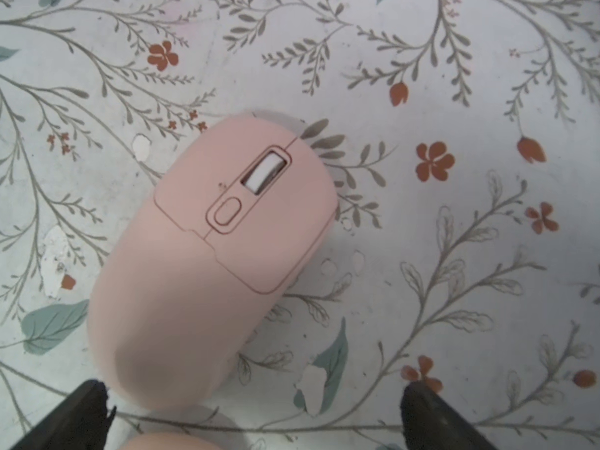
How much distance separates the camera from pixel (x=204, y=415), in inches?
5.0 in
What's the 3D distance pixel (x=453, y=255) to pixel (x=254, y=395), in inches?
3.7 in
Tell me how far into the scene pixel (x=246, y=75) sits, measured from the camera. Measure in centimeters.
14.8 cm
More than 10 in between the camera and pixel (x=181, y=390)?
no
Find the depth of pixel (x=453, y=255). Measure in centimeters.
14.3 cm
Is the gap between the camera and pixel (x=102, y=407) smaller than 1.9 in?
no
